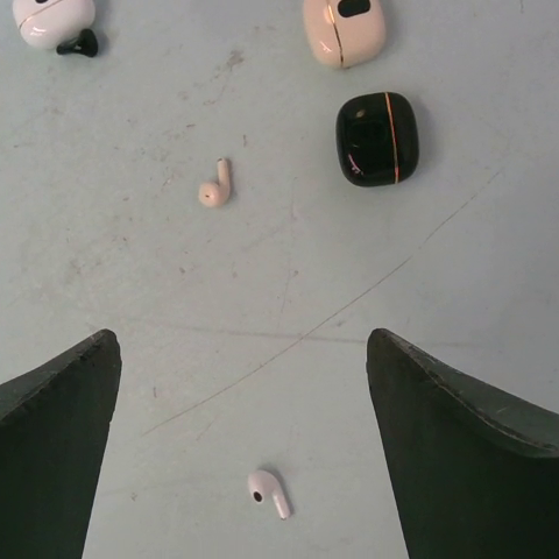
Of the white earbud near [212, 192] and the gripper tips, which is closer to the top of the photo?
the white earbud near [212, 192]

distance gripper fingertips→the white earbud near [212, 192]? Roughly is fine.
around 17cm

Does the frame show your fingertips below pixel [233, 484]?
no

